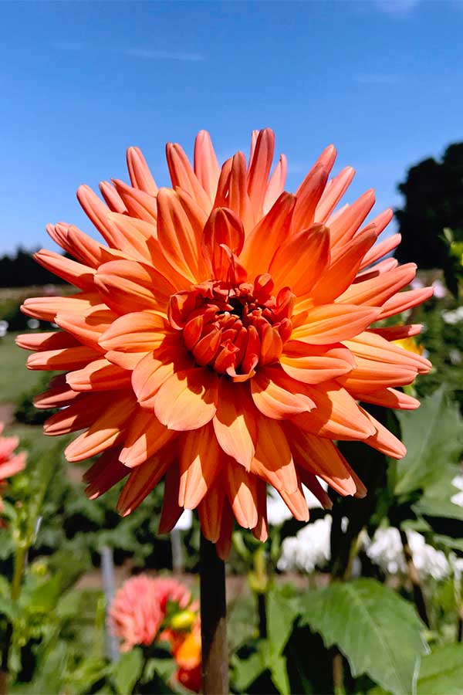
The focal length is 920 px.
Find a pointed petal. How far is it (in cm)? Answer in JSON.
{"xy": [235, 422], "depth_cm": 39.0}
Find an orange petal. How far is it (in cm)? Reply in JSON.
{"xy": [180, 235], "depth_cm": 39.4}
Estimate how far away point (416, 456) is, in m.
0.543
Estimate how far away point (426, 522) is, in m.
0.515
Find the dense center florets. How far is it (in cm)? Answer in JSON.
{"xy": [234, 324], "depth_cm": 40.7}
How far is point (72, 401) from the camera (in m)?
0.407
